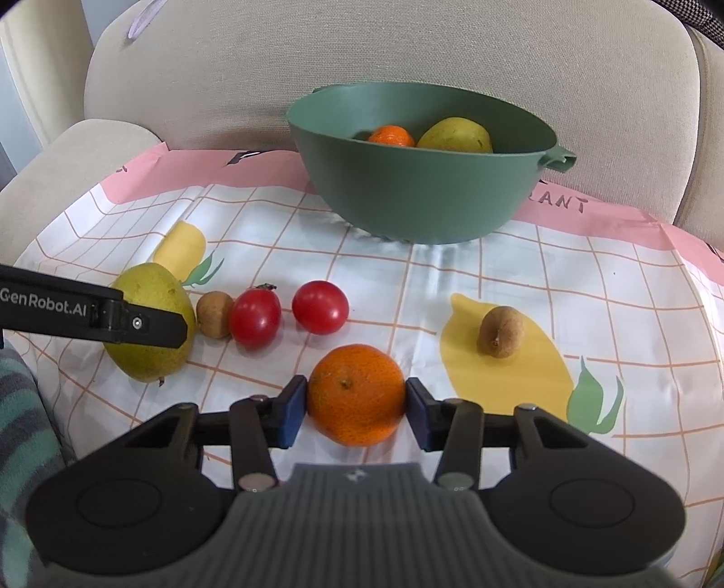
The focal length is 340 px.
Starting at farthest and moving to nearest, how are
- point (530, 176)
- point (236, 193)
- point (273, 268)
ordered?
point (236, 193) > point (273, 268) > point (530, 176)

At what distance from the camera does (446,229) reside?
0.639 feet

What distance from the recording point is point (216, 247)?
0.244 m

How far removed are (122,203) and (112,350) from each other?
290 mm

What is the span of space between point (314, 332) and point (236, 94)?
13.42 inches

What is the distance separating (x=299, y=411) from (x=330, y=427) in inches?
0.58

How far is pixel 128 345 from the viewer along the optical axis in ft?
0.496

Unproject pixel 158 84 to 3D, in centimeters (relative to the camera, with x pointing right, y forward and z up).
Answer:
(-29.5, 35.0, 32.1)

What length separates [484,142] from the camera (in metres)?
0.242

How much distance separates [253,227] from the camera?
0.253 meters

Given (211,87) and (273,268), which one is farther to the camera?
(211,87)

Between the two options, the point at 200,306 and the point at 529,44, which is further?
the point at 529,44

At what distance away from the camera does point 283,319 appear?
20.2 cm

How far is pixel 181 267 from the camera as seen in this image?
0.773 feet

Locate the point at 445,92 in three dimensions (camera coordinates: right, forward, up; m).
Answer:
(0.080, 0.267, 0.200)

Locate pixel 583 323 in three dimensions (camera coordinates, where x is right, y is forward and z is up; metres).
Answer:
(0.143, 0.183, -0.012)

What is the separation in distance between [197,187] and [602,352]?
368 millimetres

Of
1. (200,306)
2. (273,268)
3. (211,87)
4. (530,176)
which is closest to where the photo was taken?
(530,176)

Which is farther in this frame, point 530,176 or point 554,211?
point 554,211

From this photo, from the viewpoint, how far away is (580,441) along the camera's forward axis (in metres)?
0.063

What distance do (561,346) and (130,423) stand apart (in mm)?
268

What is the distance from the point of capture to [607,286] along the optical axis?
0.650ft

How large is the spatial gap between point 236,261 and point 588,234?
0.281 metres
